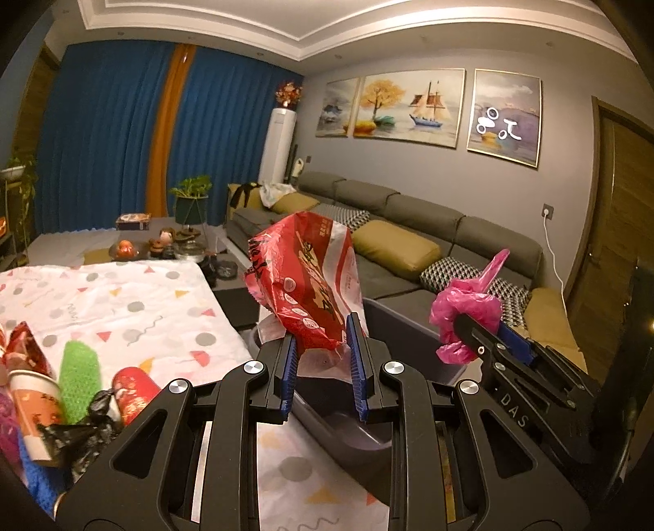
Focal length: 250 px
The camera sees the surface at (343, 126) at a depth of 256 centimeters.
The camera sees the surface at (159, 334) at a depth of 30 centimeters.
The camera sees the surface at (268, 267) at a depth of 13 centimeters.
The camera sees the surface at (339, 108) at a depth of 258 centimeters.
The camera sees the surface at (421, 97) at a depth of 178 centimeters.
The camera sees the surface at (186, 177) at a depth of 265 centimeters.
Measured from the camera, the surface at (142, 149) is 214 centimeters away.
